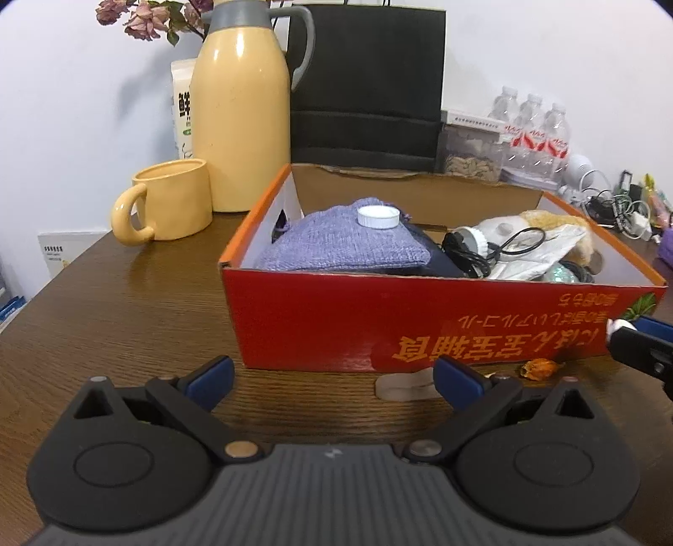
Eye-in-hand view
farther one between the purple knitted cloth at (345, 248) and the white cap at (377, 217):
The white cap
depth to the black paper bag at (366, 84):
0.429 metres
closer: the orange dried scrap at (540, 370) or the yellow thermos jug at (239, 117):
The orange dried scrap
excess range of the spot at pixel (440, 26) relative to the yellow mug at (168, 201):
0.047 metres
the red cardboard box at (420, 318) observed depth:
0.151 metres
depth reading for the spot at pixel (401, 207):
0.355 metres
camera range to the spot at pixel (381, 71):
0.414 metres
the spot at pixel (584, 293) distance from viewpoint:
0.143 metres
